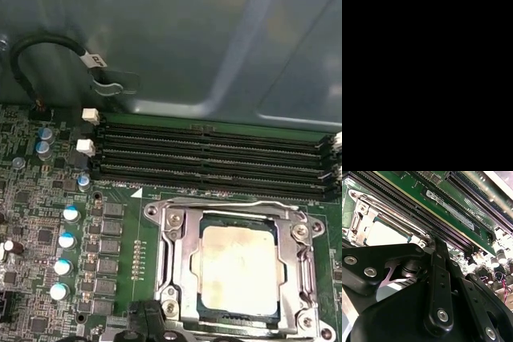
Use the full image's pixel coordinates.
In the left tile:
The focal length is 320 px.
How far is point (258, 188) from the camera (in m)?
0.18
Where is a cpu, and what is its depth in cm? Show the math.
Location: (239, 266)
Endpoints: (233, 313), (237, 226)
Apparent size = sqrt((237 - 233)^2 + (313 - 226)^2) = 87 px
Actual size: about 4.4 cm
Distance from the camera = focal length * actual size / apparent size = 320 * 4.4 / 87 = 16.2 cm
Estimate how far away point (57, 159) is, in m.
0.19
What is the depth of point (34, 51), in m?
0.16
